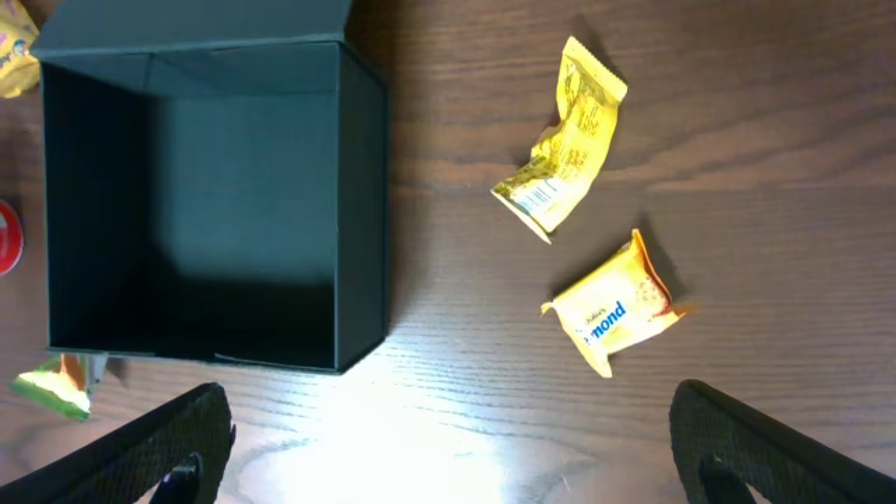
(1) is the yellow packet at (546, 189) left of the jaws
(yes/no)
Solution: no
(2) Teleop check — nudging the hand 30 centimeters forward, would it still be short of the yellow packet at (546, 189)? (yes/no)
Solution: no
